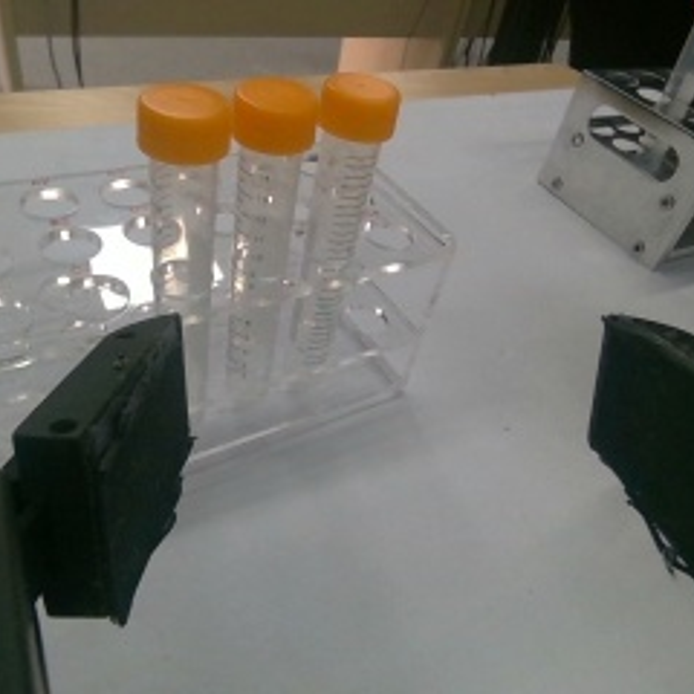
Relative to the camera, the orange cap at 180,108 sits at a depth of 13.8cm.
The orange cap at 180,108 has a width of 2.0cm.
